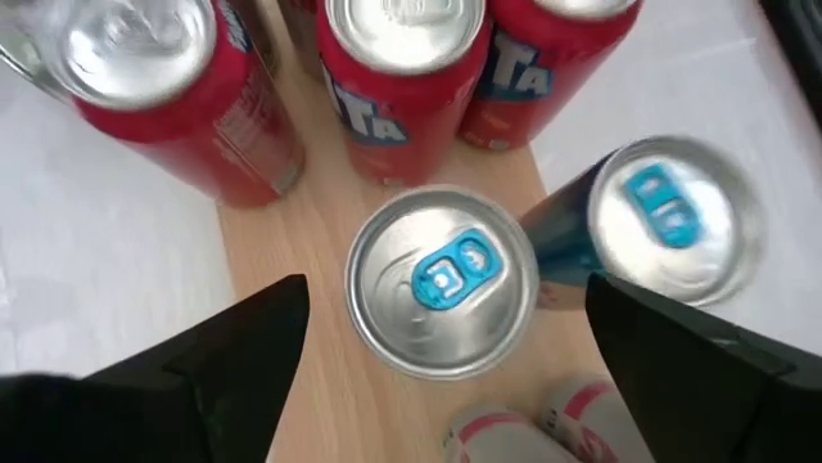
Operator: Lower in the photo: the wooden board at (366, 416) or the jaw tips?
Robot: The wooden board at (366, 416)
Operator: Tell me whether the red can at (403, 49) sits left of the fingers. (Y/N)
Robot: Y
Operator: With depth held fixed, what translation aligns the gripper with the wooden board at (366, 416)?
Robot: Left 3.3 cm and down 11.8 cm
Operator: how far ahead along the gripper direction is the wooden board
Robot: Approx. 8.1 cm
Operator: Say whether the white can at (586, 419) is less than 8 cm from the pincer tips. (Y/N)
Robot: N
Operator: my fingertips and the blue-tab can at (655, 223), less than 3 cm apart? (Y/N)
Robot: N
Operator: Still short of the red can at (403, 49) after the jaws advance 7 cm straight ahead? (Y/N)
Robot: N
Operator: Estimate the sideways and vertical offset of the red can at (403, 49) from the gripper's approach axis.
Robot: Left 1.2 cm and up 6.4 cm
